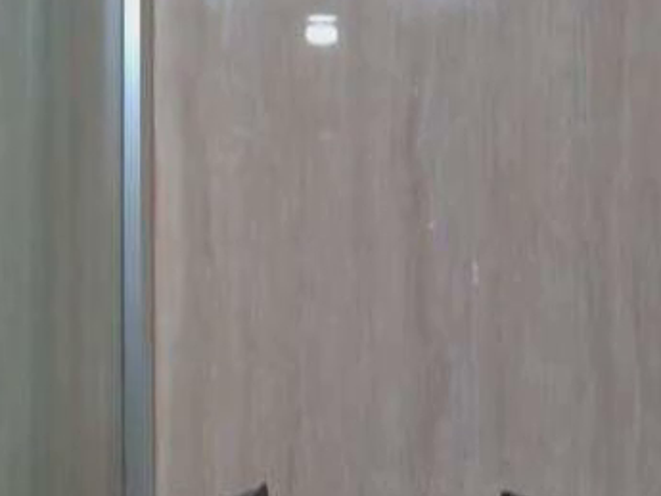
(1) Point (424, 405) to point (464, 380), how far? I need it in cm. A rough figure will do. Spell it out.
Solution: six centimetres
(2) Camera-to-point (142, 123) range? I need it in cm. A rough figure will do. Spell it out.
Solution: eighty-two centimetres
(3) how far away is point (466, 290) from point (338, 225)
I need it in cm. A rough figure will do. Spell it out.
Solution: eighteen centimetres
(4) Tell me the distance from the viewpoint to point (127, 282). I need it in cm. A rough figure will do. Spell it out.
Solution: eighty-one centimetres
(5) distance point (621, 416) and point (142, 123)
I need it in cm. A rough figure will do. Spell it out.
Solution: seventy centimetres
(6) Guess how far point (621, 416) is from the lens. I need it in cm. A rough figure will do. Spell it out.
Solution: eighty-one centimetres
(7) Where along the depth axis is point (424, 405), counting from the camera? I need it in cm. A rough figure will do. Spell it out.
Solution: eighty-two centimetres
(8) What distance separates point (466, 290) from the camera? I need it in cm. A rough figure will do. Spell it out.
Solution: eighty-three centimetres
